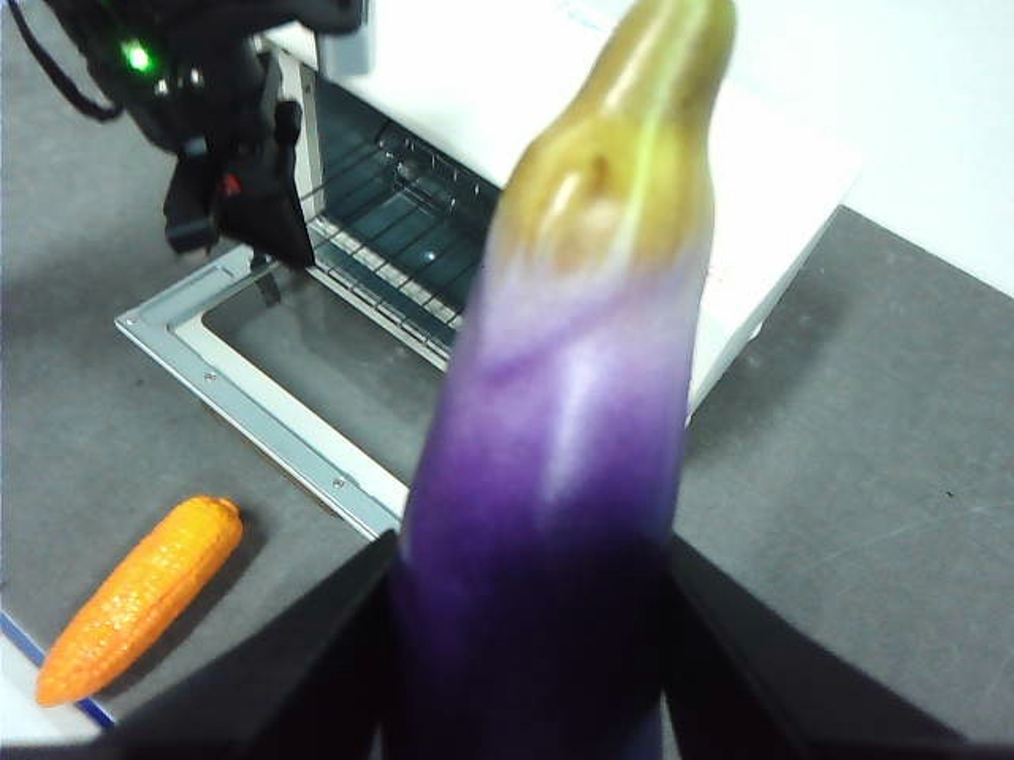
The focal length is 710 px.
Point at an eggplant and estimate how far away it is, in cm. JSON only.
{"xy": [577, 429], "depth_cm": 8.6}
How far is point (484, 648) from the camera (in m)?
0.087
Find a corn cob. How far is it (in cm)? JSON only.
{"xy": [143, 596], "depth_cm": 39.7}
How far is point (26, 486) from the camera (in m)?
0.462
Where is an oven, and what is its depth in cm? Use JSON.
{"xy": [772, 190], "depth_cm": 44.0}
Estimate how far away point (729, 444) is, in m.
0.579
